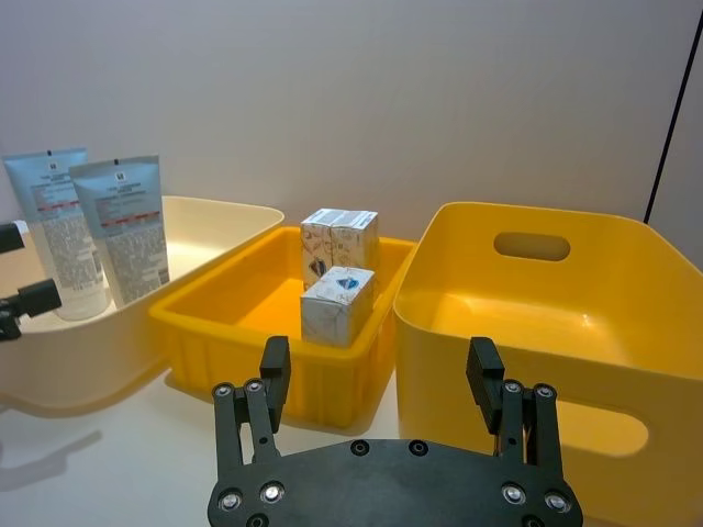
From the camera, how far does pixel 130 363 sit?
13.68 inches

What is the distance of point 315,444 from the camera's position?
31.1 cm

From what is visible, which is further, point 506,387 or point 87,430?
point 87,430

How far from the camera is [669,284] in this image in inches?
14.00

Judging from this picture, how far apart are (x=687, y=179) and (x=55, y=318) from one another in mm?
664

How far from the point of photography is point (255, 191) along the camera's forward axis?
1.962ft

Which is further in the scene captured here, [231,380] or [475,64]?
[475,64]

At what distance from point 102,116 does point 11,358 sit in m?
0.464

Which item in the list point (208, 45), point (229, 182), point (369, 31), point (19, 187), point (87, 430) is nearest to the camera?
point (87, 430)

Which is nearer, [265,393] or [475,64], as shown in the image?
[265,393]

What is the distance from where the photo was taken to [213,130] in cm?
58.6

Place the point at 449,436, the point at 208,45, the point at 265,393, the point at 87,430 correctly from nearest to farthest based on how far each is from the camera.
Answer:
the point at 265,393
the point at 449,436
the point at 87,430
the point at 208,45

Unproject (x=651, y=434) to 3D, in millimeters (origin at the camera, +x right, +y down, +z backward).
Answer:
(149, 85, -213)

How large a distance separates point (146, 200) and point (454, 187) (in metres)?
0.326

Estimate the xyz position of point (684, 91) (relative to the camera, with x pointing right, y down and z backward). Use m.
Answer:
(0.306, -0.158, -0.394)

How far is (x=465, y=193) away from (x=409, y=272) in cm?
22.7

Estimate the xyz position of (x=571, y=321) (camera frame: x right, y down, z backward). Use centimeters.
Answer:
(24.3, 6.5, -47.8)

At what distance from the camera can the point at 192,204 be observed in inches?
24.87

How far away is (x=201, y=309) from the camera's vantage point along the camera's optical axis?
1.284 ft

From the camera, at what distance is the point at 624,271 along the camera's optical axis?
1.455 feet

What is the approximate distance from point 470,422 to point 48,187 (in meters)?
0.436

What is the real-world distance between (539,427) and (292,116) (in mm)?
485

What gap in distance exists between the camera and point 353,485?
4.26 inches
